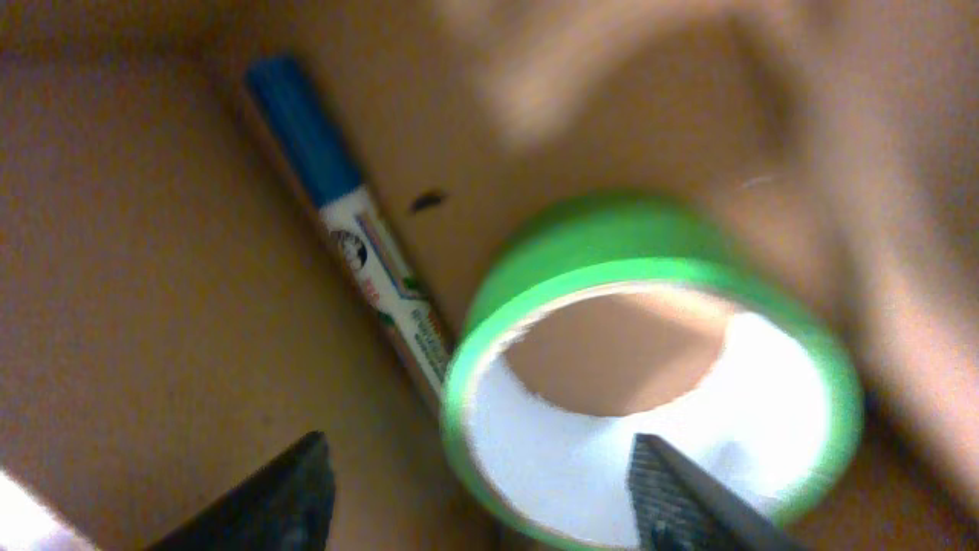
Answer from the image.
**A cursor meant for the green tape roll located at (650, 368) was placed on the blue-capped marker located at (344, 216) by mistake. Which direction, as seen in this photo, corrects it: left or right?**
Right.

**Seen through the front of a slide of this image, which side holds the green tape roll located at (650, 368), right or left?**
Right.

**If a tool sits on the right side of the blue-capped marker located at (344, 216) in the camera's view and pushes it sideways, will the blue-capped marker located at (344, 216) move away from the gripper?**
Yes.

